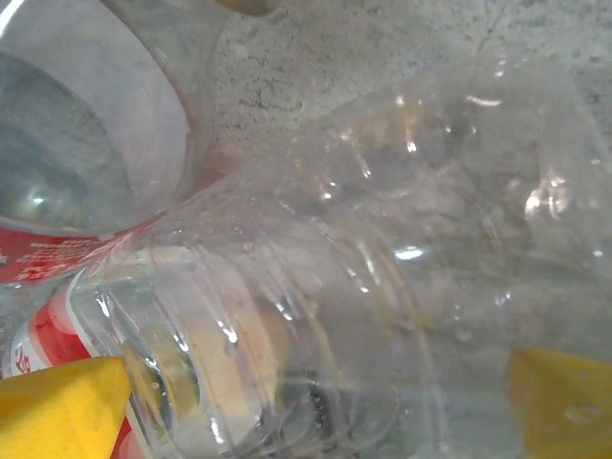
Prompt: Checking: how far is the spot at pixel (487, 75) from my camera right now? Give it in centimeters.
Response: 7.8 centimeters.

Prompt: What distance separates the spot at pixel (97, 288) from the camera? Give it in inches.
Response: 5.0 inches.

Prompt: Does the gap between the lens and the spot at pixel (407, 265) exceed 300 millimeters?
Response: No.

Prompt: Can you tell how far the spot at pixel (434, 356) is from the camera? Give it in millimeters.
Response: 139 millimeters.

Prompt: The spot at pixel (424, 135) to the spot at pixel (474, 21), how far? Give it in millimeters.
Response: 25 millimeters.

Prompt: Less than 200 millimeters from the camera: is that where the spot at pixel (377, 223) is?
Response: Yes.

